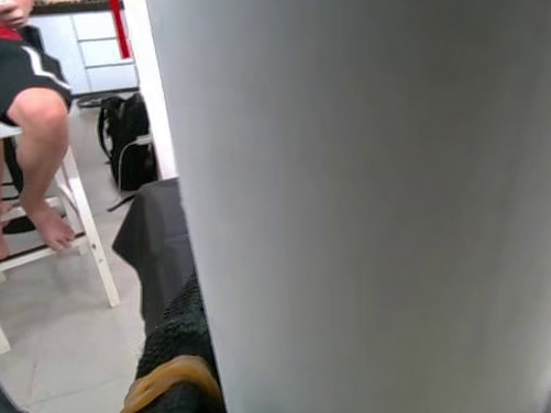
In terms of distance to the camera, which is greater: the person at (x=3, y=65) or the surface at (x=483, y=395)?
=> I think the person at (x=3, y=65).
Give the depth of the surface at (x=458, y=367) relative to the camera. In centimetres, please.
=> I'd say 5.6 centimetres.
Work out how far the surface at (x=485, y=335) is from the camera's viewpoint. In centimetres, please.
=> Looks like 5.4 centimetres.
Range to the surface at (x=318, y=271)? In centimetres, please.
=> 5.2 centimetres from the camera.
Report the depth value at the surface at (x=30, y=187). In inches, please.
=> It's roughly 44.6 inches from the lens.
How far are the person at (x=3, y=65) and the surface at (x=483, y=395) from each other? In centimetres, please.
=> Approximately 117.0 centimetres.
